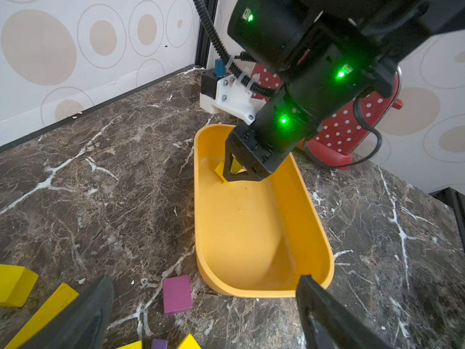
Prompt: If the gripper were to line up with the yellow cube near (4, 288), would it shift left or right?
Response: Left

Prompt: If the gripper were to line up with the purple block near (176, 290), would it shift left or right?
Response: Left

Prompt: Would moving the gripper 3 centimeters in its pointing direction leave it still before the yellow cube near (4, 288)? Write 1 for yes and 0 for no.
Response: 1

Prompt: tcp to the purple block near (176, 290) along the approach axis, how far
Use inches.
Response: About 2.9 inches

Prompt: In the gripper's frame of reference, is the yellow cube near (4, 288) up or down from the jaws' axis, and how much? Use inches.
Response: Down by 3.4 inches

